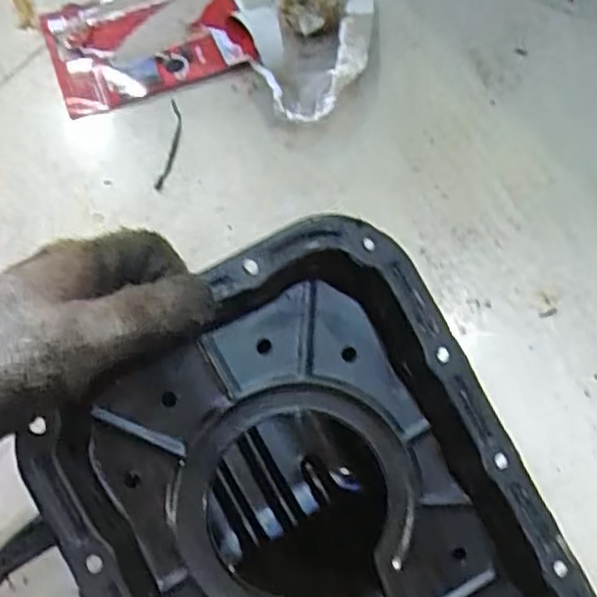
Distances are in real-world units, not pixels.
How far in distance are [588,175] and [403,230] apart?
7.17 inches

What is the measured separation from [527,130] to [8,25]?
0.509 m

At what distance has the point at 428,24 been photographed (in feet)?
2.233

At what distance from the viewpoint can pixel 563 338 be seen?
1.714ft

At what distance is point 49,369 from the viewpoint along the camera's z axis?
26.6 cm

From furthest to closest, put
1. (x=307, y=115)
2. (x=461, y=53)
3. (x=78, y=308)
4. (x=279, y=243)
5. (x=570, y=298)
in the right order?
(x=461, y=53)
(x=307, y=115)
(x=570, y=298)
(x=279, y=243)
(x=78, y=308)

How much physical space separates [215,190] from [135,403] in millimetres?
281

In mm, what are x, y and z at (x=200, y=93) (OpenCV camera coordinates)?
(-93, -193, 633)

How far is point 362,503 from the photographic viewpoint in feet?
1.422

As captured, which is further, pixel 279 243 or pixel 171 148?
pixel 171 148

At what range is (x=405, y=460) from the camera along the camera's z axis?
0.371 m

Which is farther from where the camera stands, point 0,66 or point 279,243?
point 0,66

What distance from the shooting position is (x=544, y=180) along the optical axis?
604mm

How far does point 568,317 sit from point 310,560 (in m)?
0.273

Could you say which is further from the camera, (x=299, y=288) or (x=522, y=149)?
(x=522, y=149)

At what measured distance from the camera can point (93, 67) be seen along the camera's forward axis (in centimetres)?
67.5

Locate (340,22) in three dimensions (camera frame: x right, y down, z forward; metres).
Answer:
(0.041, -0.269, 0.659)

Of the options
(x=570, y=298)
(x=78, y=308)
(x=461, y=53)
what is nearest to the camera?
(x=78, y=308)

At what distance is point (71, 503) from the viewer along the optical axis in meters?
0.303

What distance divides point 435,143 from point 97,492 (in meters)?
0.436

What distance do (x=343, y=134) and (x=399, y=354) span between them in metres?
0.313

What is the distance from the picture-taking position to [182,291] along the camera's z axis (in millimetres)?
291

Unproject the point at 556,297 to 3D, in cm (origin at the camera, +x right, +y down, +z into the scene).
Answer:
(20.2, -0.1, 54.0)
